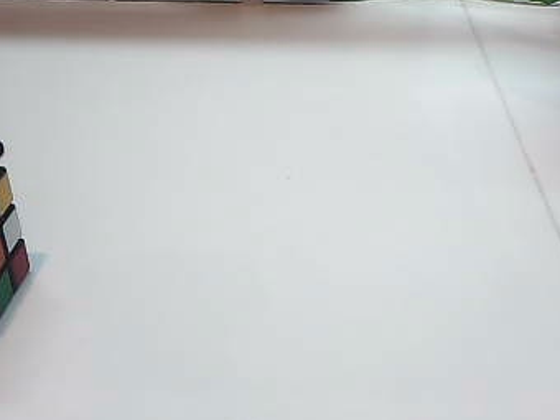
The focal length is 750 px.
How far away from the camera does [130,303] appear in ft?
1.13

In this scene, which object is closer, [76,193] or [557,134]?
[76,193]

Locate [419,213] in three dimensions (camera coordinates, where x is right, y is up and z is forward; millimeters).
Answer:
(75, -2, 401)

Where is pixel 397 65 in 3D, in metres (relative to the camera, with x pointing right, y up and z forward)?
(0.091, 0.111, 0.566)

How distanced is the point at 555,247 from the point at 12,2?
21.40 inches

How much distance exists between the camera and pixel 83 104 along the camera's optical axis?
0.52m

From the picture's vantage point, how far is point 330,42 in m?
0.61

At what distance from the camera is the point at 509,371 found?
1.005 ft

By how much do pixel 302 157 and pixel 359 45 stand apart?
0.19 meters

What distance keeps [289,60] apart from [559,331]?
0.32 meters

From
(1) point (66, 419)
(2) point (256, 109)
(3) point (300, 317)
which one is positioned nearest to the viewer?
(1) point (66, 419)

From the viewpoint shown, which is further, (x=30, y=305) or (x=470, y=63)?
(x=470, y=63)

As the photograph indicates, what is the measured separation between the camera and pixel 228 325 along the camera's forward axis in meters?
0.33

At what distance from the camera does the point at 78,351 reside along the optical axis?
0.32 metres

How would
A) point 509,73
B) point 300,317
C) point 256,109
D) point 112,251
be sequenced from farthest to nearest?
point 509,73, point 256,109, point 112,251, point 300,317

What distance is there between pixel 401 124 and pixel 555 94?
12.4 cm

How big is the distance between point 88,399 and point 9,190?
10.1cm

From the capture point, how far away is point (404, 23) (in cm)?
63.7

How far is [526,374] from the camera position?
0.30 metres

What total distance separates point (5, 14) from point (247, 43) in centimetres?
22.9

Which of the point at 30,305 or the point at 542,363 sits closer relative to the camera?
the point at 542,363

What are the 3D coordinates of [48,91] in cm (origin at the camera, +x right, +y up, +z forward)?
(-16.4, 8.4, 53.4)

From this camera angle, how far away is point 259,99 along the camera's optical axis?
20.34 inches
